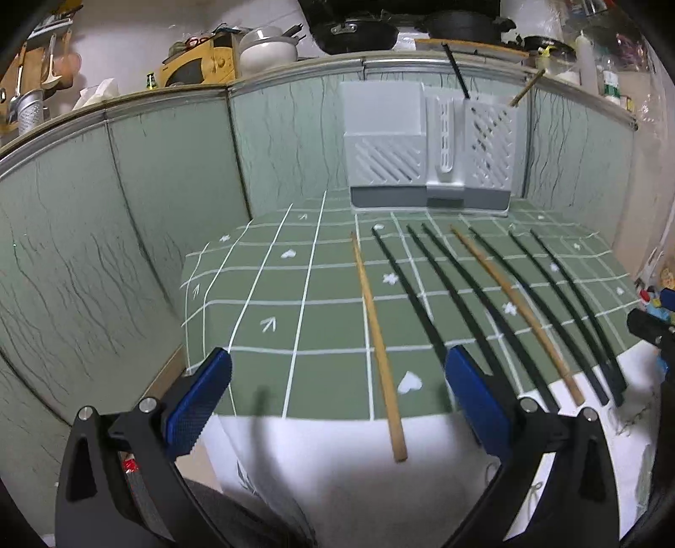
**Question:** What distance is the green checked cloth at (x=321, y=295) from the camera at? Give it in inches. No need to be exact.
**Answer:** The camera is 8 inches from the green checked cloth at (x=321, y=295).

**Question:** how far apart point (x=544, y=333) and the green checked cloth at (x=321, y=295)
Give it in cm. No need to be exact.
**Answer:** That's roughly 19 centimeters.

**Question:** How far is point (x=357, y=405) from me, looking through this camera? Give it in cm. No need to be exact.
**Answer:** It's roughly 13 centimeters from the lens.

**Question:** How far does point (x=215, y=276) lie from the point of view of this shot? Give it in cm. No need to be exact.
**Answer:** Roughly 25 centimeters.

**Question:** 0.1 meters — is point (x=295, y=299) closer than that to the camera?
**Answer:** no

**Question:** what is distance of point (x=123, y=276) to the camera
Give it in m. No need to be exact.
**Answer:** Maybe 0.45 meters.

